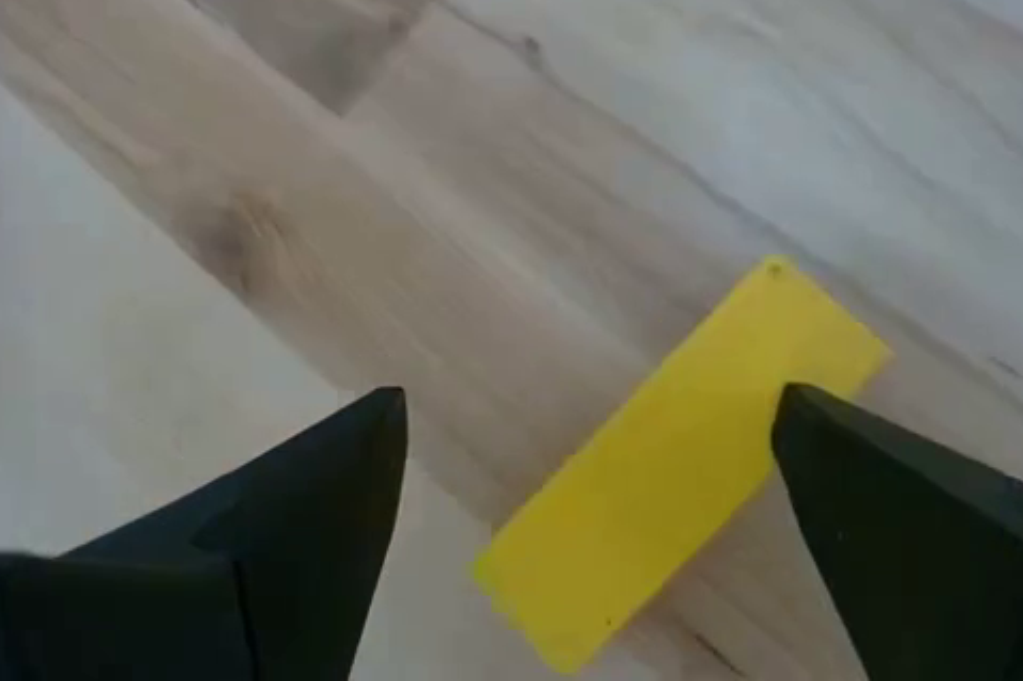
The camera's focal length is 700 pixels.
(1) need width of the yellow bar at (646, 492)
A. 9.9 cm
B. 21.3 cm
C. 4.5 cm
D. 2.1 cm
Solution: D
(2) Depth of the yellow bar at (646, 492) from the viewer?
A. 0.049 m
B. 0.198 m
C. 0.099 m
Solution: C
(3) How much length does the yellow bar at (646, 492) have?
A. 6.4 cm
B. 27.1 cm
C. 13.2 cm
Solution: A
